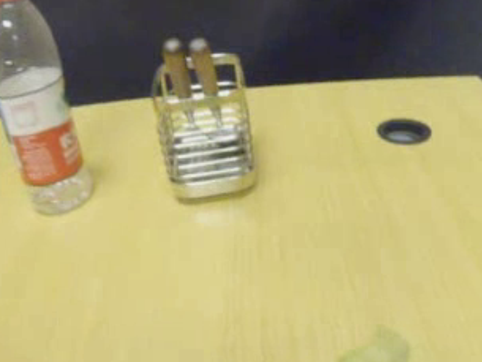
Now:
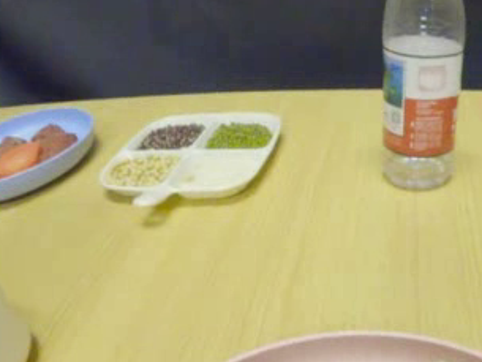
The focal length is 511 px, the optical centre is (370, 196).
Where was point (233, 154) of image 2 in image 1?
out of view
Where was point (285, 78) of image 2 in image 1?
hidden
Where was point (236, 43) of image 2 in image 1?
out of view
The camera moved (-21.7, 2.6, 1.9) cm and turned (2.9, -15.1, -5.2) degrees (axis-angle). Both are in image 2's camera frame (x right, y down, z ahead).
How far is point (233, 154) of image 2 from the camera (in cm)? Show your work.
In image 1: out of view, so can't triangulate
Depth by eye ≈ 46.5 cm
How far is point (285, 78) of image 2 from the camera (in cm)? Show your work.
In image 1: hidden, so can't triangulate
Depth by eye ≈ 76.2 cm
